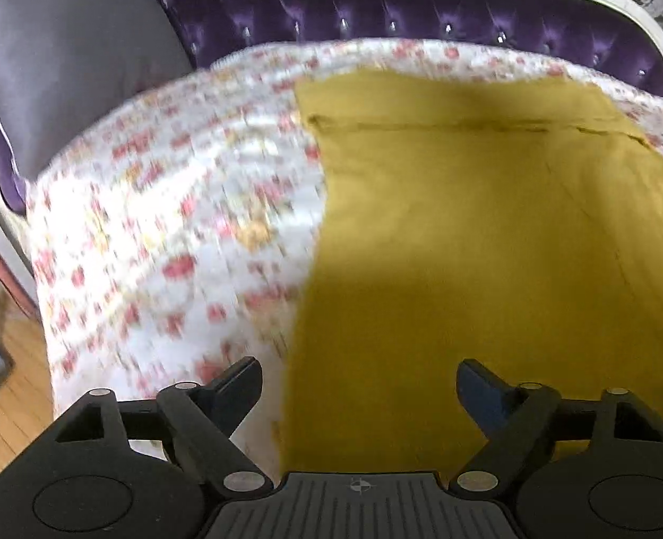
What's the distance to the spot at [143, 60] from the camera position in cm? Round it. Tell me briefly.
The depth of the spot at [143, 60] is 51 centimeters.
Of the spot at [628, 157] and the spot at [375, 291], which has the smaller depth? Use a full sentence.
Comparing the spot at [628, 157] and the spot at [375, 291], the smaller distance from the camera belongs to the spot at [375, 291].
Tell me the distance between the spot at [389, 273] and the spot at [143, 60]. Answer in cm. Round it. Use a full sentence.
The estimated distance from the spot at [143, 60] to the spot at [389, 273] is 55 centimeters.
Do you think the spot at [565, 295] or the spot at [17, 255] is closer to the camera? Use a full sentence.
Weighing the spot at [565, 295] against the spot at [17, 255] for camera distance, the nearer is the spot at [565, 295].
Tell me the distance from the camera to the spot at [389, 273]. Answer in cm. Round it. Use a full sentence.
The estimated depth of the spot at [389, 273] from the camera is 23 centimeters.
